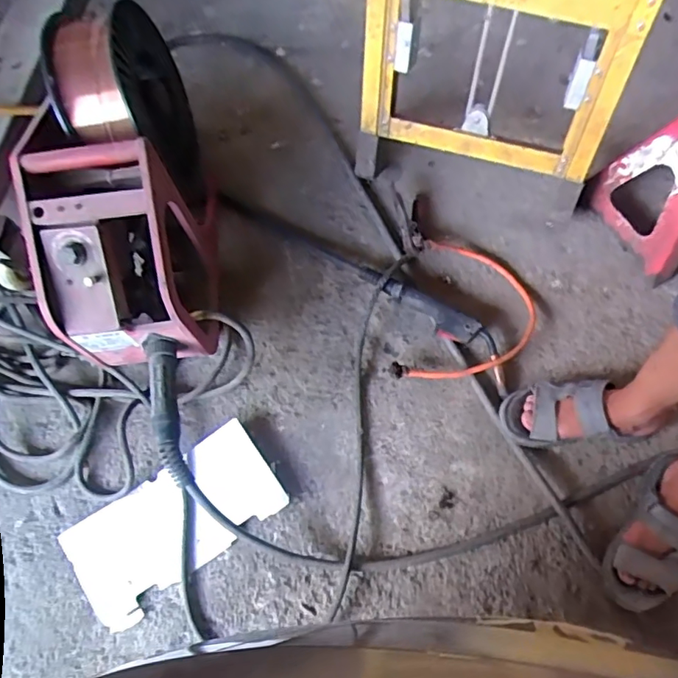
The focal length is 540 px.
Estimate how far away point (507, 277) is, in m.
0.929
